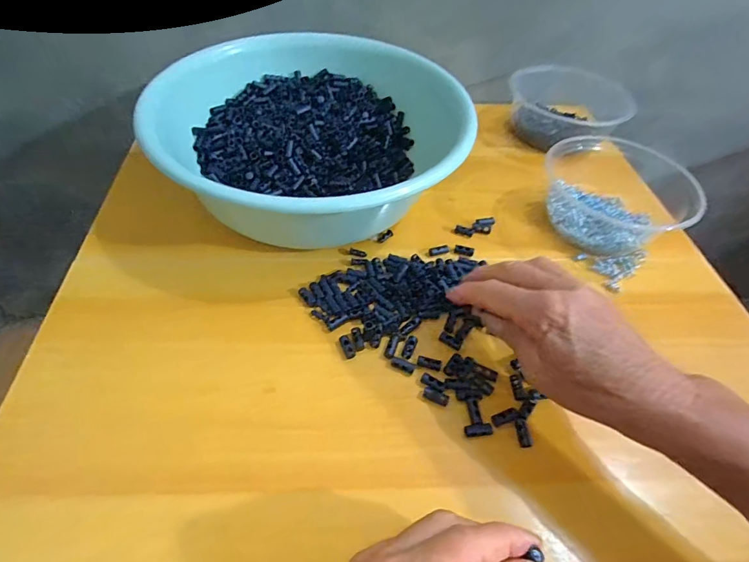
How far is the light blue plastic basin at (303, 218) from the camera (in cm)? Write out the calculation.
Edges: (134, 134), (477, 134)
Real size ≈ 35.6 cm
Size in the image = 477 - 134 = 343 px
Focal length ≈ 420 px
Distance from the camera = focal length · real size / size in the image = 420 · 35.6 / 343 = 43.6 cm
